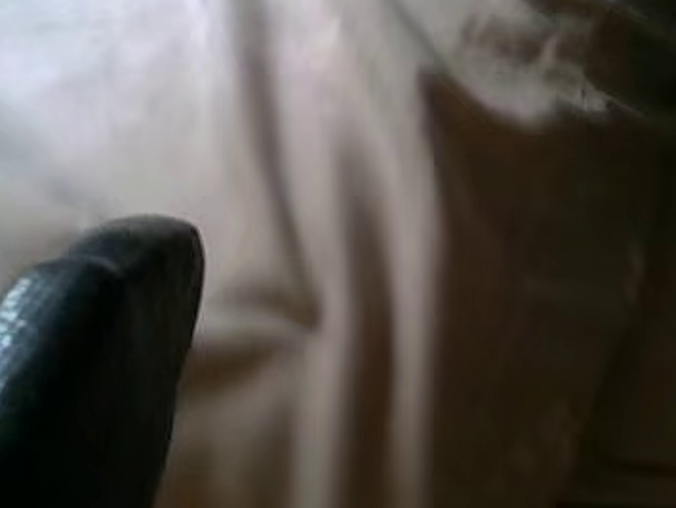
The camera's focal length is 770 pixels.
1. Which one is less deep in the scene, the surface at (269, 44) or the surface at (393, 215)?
the surface at (393, 215)
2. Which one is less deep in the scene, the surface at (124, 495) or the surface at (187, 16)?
the surface at (124, 495)
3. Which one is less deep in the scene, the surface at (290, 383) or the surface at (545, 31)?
the surface at (290, 383)
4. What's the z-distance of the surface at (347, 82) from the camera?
230 mm
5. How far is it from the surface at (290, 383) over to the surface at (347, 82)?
107 mm
